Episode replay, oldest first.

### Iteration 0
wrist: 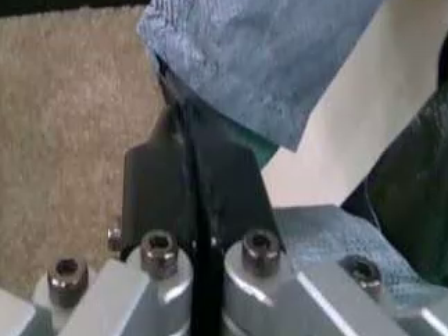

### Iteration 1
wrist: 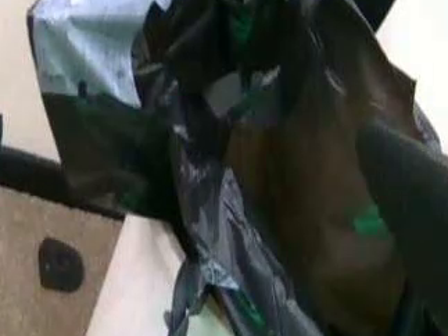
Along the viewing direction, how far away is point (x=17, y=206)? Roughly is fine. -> 57 centimetres.
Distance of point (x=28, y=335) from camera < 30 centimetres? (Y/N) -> N.
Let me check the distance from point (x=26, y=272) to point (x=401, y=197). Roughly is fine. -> 51 centimetres.
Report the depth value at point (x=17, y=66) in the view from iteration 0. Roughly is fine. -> 41 centimetres.
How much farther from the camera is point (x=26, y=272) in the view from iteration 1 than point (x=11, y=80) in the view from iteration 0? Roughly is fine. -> 12 centimetres.
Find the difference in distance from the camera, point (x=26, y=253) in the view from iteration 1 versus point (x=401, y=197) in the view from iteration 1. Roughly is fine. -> 43 centimetres.
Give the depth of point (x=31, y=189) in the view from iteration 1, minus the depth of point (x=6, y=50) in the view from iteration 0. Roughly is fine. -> 17 centimetres.
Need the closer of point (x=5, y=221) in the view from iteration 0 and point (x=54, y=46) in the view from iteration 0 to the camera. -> Point (x=5, y=221) in the view from iteration 0.
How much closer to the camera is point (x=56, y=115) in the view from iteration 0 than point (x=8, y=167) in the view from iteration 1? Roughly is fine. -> 16 centimetres.
